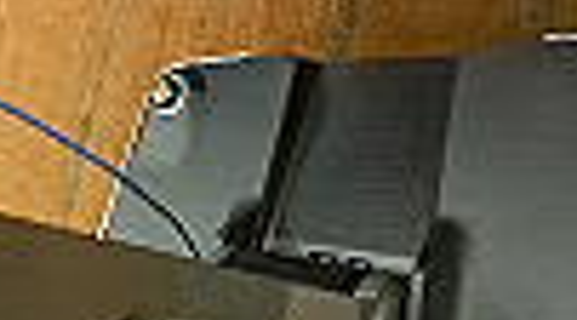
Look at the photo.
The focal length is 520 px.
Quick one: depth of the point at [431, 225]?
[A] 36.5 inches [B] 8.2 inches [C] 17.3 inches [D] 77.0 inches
[C] 17.3 inches
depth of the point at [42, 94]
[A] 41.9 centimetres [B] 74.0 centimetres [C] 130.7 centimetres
[C] 130.7 centimetres
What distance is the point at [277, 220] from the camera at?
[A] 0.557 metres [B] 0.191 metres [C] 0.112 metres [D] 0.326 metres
[A] 0.557 metres
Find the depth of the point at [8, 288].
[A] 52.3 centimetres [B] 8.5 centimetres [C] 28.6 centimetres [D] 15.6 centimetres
[D] 15.6 centimetres
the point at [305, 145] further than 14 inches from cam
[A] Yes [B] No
[A] Yes
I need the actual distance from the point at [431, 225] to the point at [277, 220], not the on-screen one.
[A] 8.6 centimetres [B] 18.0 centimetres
[B] 18.0 centimetres
